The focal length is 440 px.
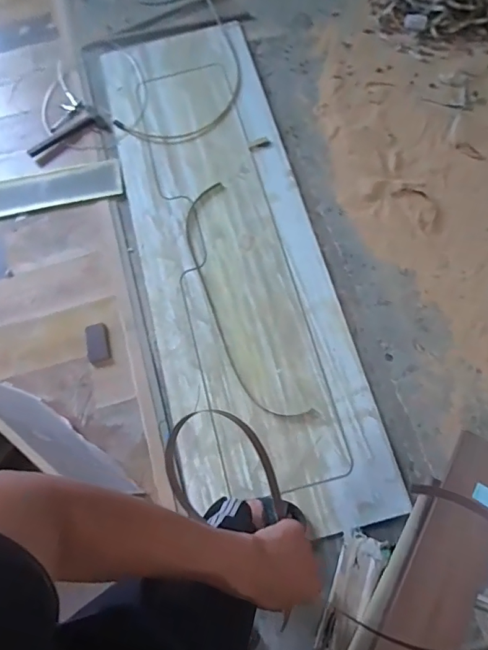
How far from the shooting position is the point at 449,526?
1072 millimetres

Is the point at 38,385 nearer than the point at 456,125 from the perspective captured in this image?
Yes

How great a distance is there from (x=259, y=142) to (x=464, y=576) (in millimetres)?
1687

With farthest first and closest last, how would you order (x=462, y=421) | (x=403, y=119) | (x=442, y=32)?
1. (x=442, y=32)
2. (x=403, y=119)
3. (x=462, y=421)

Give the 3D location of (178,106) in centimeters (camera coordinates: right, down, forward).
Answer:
(-29.8, -99.9, 200.4)

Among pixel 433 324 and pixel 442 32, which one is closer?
pixel 433 324

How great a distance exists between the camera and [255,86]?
2037 millimetres

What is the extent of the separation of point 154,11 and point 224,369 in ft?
6.304

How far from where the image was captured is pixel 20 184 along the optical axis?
1.904 metres

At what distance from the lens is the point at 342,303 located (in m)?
1.641

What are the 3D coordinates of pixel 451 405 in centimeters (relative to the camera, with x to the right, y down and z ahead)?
(70.6, 27.5, 149.6)

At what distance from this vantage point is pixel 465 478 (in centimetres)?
109.8

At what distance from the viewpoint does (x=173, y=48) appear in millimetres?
2065

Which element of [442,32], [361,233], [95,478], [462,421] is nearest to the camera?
[95,478]

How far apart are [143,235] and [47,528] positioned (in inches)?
61.01

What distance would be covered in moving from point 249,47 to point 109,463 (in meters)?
1.957

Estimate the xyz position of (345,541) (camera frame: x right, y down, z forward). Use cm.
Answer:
(30.9, 66.2, 133.8)

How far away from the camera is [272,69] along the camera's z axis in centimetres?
207.2

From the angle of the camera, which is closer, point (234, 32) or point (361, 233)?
point (361, 233)

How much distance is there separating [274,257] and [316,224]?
224 mm

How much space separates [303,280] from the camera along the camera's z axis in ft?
5.482

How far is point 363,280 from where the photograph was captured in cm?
167.2

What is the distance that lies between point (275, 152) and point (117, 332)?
3.326 feet
